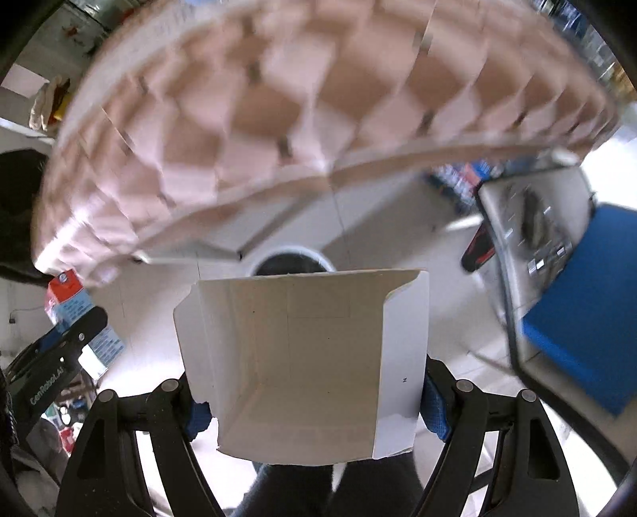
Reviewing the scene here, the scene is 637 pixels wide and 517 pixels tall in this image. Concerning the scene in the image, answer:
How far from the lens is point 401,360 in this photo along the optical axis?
7.4cm

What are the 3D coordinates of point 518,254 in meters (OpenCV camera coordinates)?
(0.381, -0.028, 0.347)

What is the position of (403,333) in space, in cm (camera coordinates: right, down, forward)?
(2.8, 2.1, 7.4)

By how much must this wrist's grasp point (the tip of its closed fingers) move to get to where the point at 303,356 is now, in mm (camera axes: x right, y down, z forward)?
(-8, 16, 13)

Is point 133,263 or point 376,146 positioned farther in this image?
point 133,263

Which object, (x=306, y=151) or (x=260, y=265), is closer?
(x=306, y=151)

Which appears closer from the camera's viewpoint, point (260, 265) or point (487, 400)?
point (487, 400)

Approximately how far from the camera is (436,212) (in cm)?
79.2

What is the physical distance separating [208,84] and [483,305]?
97.1cm

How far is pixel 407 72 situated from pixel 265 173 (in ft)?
0.463

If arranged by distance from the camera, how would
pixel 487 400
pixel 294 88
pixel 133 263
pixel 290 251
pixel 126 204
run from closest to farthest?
pixel 487 400, pixel 294 88, pixel 126 204, pixel 290 251, pixel 133 263

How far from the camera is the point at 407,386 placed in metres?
0.075

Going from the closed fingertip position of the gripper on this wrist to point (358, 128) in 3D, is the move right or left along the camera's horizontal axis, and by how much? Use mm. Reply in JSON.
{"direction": "right", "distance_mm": 31}

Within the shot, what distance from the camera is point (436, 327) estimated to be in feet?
2.551

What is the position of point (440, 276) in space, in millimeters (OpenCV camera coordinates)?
(434, 24, 783)

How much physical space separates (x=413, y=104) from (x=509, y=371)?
0.664m

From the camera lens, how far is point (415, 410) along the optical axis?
0.076 meters

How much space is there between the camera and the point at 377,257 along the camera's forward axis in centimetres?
82.0

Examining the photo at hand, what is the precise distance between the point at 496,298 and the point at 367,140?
2.814 ft

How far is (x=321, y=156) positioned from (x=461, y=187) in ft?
2.101

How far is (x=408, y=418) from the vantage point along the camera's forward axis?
7.6cm

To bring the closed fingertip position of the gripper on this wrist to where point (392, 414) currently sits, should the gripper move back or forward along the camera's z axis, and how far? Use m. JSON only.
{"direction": "back", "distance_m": 0.054}

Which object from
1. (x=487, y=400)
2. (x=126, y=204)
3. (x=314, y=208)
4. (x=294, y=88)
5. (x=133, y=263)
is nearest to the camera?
(x=487, y=400)

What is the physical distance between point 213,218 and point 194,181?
78mm

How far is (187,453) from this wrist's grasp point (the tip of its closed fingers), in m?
0.091

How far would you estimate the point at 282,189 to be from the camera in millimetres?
235

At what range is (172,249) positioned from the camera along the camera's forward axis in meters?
0.496
